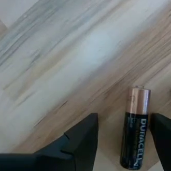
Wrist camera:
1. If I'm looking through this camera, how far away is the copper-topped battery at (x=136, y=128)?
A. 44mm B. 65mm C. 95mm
C
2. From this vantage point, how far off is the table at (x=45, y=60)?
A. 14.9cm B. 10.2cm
B
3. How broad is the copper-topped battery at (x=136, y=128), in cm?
1.4cm
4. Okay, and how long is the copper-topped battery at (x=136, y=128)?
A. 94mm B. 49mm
B
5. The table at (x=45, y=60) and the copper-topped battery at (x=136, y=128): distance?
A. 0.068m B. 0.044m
A
